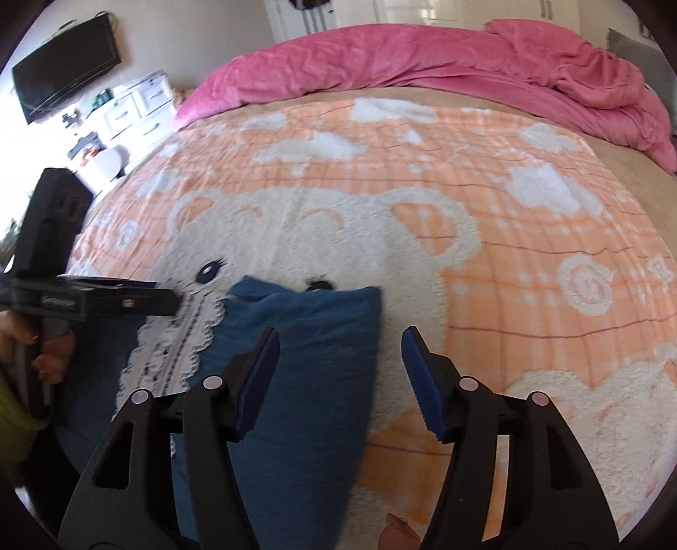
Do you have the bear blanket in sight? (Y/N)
Y
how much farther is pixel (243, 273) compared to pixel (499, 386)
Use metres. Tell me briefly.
About 0.098 m.
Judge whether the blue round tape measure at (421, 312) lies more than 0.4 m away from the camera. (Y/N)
The camera can't see the blue round tape measure from here.
